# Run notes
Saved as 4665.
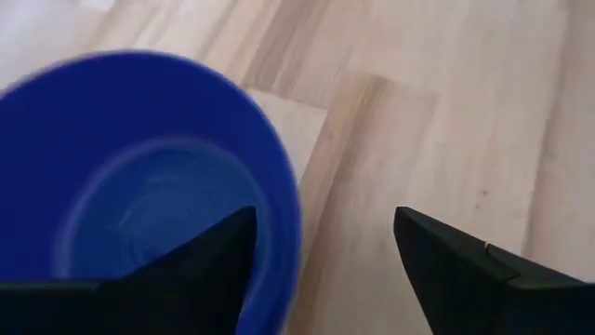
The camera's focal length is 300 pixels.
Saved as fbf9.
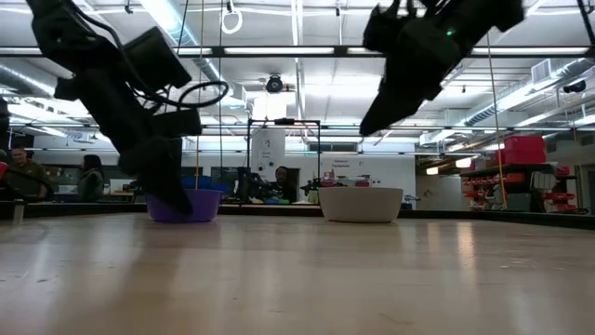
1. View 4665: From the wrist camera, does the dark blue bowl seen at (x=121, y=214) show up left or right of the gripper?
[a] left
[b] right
a
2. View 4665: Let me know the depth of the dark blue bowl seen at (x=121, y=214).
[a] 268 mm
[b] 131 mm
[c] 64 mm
b
